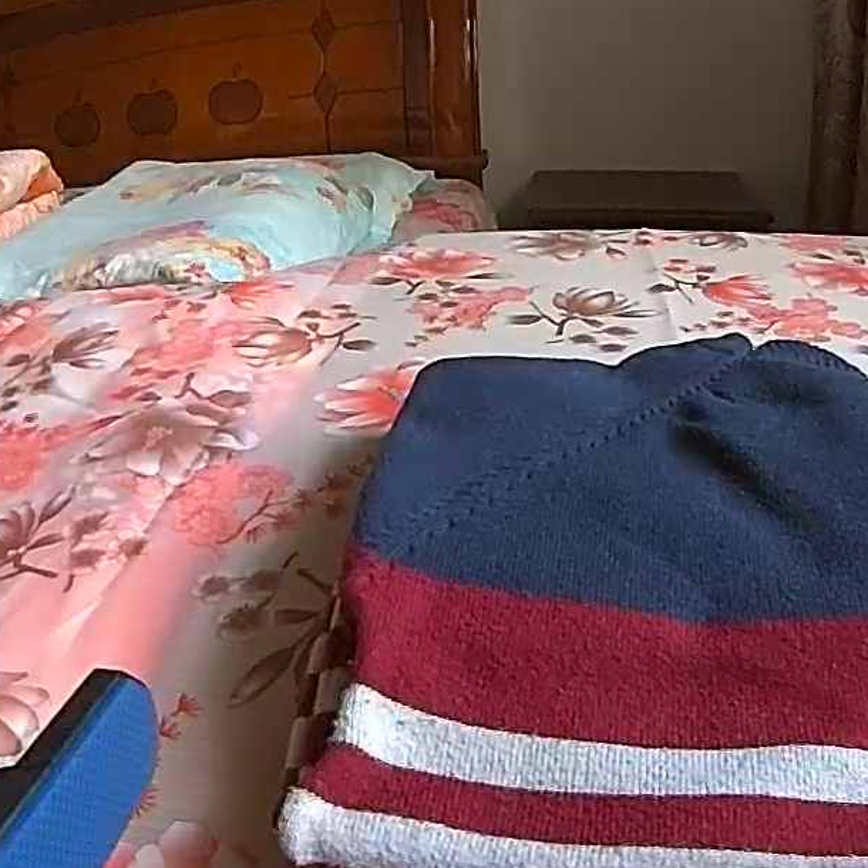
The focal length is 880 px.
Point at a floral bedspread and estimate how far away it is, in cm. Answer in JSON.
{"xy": [26, 497], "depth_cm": 34.6}
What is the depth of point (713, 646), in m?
0.221
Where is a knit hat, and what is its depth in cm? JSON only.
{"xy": [642, 606], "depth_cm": 23.2}
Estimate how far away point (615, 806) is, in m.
0.187
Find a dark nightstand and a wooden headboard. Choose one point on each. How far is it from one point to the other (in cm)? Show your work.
Dark nightstand: at (564, 201), depth: about 181.0 cm
Wooden headboard: at (326, 34), depth: about 174.6 cm
Difference in the image plane: about 63.8 cm
Depth difference = 181.0 - 174.6 = 6.4 cm
Straight-line distance = sqrt(difference in the image plane^2 + depth difference^2) = sqrt(63.8^2 + 6.4^2) = 64.1 cm
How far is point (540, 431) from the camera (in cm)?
31.1
